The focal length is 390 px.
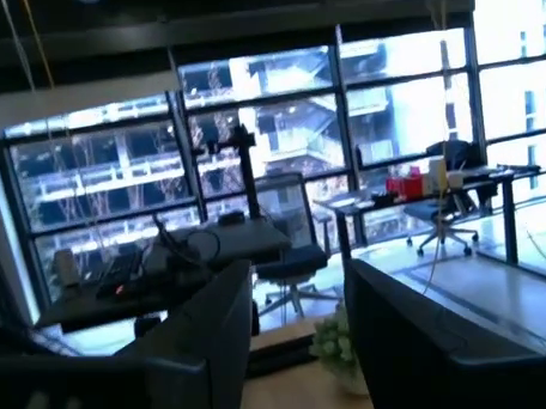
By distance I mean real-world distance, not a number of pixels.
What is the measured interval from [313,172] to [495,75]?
2474mm

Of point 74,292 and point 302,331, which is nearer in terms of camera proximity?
point 302,331

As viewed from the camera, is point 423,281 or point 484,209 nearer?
point 423,281

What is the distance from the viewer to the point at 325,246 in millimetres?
3534

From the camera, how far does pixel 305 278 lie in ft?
9.777

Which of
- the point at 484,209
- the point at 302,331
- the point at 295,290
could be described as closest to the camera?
the point at 302,331

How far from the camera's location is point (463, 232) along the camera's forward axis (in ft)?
13.328

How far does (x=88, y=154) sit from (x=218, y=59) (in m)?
1.542

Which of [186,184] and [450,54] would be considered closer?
[186,184]

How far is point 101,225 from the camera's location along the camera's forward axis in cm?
371.3

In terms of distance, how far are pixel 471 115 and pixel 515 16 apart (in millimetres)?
1234

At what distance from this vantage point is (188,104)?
3.749 meters

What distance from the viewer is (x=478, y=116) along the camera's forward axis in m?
4.505

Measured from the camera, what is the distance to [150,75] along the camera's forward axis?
3618 mm

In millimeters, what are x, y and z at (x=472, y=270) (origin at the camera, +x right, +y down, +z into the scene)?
(1725, 577, 3379)

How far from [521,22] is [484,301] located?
3535 millimetres

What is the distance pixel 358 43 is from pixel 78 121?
288.9 cm

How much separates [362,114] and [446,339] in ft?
14.193

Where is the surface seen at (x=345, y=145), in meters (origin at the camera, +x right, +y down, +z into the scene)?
(0.766, -0.627, 4.157)

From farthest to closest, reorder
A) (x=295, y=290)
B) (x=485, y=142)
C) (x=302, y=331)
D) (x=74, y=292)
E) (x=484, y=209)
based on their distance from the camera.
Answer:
(x=485, y=142), (x=484, y=209), (x=295, y=290), (x=74, y=292), (x=302, y=331)

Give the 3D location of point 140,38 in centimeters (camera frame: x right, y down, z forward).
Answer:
(-119.6, -149.6, 349.2)

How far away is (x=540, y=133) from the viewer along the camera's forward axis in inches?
187.18

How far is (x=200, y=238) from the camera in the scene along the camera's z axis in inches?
58.33
